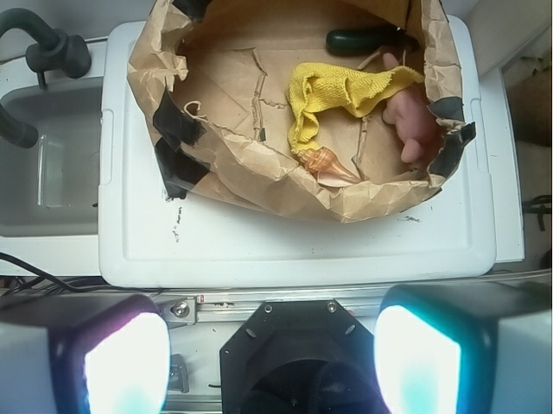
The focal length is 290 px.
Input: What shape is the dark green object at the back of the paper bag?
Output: Long and rounded, like a cylinder
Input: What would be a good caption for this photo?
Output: An open brown paper bag holding a yellow cloth, a seashell and other items sits on a white surface beside a sink.
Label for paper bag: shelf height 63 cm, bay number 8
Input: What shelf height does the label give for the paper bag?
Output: 63 cm
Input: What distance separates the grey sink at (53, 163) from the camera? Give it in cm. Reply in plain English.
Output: Approximately 32.7 cm.
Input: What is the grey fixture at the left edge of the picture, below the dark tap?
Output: A sink
